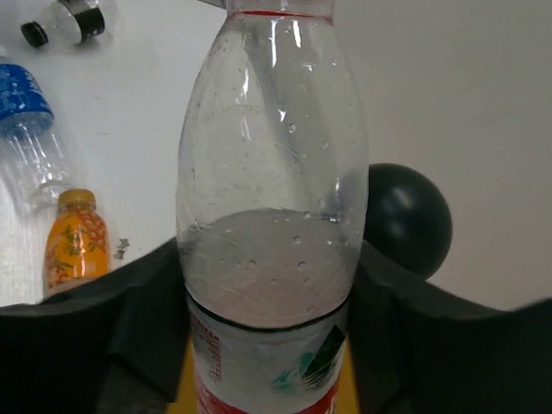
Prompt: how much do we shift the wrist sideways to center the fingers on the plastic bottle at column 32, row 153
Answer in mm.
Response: Left 312 mm

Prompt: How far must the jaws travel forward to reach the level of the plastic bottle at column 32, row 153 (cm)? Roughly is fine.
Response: 24 cm

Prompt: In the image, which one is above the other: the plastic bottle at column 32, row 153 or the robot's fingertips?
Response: The plastic bottle at column 32, row 153

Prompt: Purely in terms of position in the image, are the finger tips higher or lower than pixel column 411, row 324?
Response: Higher

